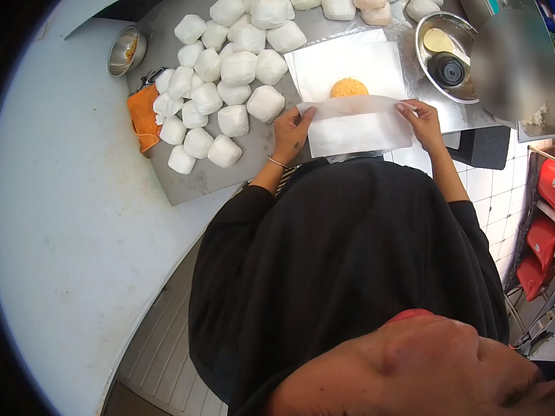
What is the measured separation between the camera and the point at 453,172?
316mm

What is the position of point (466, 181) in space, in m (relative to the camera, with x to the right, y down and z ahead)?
(1.362, -0.200, 1.093)

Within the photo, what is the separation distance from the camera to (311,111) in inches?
15.87

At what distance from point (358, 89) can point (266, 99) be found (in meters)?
0.20

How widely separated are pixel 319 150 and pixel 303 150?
1.52 inches

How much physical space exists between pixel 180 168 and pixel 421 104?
2.065ft

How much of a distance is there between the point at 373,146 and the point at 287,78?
261 millimetres

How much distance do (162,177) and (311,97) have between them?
53.3cm

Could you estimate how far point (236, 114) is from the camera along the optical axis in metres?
0.47

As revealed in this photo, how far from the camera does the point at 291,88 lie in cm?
44.3

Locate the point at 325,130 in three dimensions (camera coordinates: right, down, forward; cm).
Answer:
(10.8, -18.3, 46.7)

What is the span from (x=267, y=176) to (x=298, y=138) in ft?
0.33

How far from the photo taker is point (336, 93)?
397mm

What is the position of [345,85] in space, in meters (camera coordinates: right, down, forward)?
(0.134, -0.263, 0.381)

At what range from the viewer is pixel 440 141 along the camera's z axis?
1.047 ft

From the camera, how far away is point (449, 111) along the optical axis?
1.224ft

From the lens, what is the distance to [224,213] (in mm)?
409

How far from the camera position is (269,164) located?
43.6 centimetres
